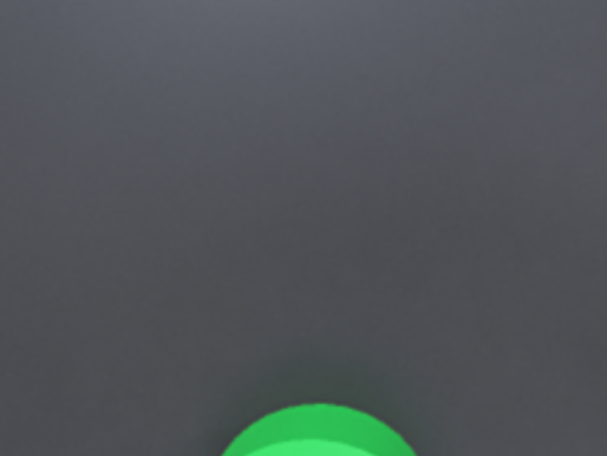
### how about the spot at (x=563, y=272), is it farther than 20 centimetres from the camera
No.

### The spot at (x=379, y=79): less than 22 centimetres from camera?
Yes.

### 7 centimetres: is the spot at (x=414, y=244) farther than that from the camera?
Yes.

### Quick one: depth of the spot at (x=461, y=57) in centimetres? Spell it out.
Thirteen centimetres.

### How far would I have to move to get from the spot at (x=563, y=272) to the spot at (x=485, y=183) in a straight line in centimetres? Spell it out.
Two centimetres.

